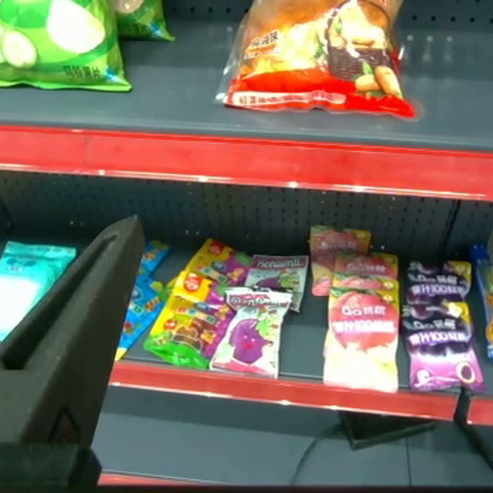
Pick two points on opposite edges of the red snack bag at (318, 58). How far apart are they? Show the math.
Actual span ≈ 15.5 cm
Opposite edges: (233, 58), (397, 58)
Apparent span = 397 - 233 = 164 px
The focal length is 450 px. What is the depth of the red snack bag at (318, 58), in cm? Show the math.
Distance = focal length × actual span / apparent span = 450 × 15.5 / 164 = 42.5 cm
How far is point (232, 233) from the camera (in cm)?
88.1
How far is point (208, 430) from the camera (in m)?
0.998
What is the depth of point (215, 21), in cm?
60.4
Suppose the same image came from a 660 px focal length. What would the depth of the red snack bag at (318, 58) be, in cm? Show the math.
Distance = focal length × actual span / apparent span = 660 × 15.5 / 164 = 62.4 cm
